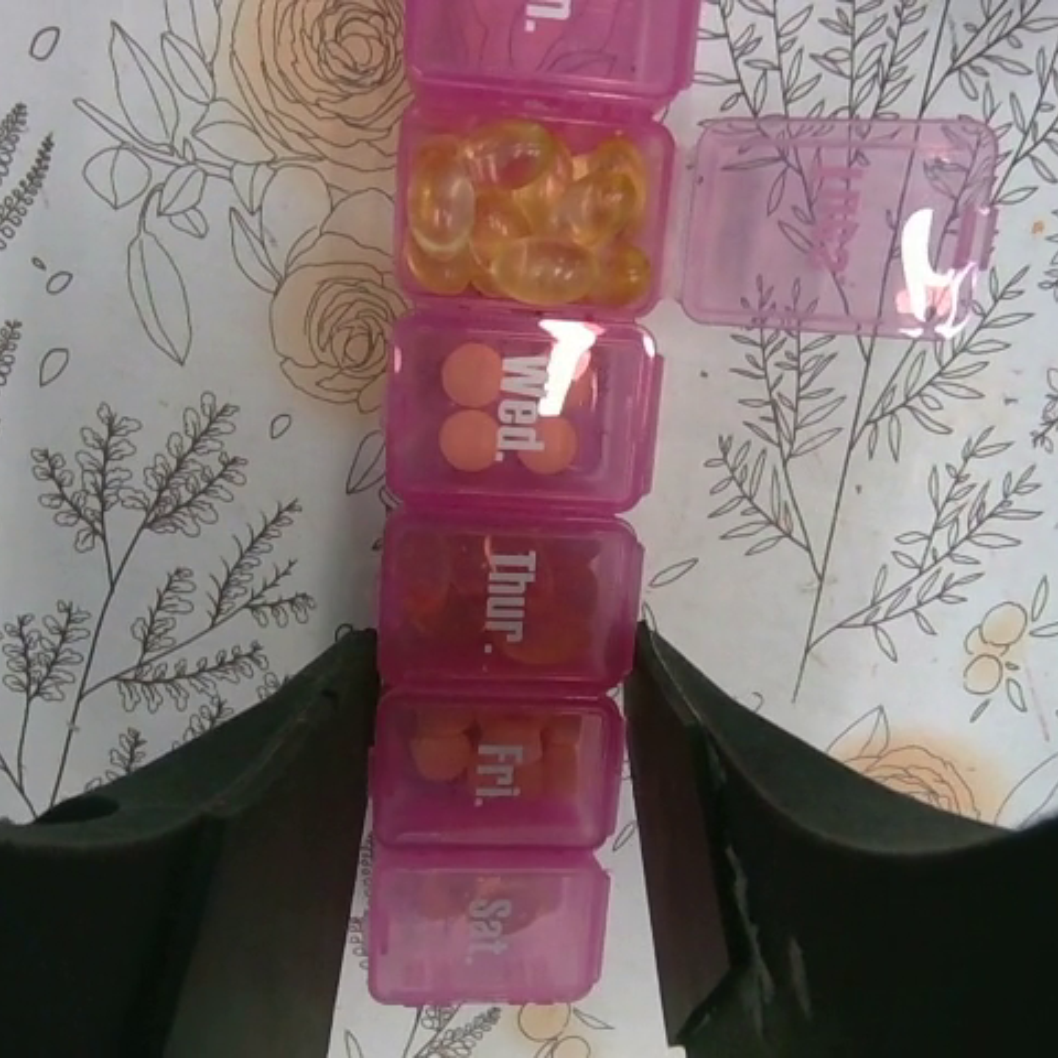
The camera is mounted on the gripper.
the pink pill box located at (468, 926) distance from lens ... 13.8 cm
the pink pill box located at (468, 926) length estimate ... 3.9 cm
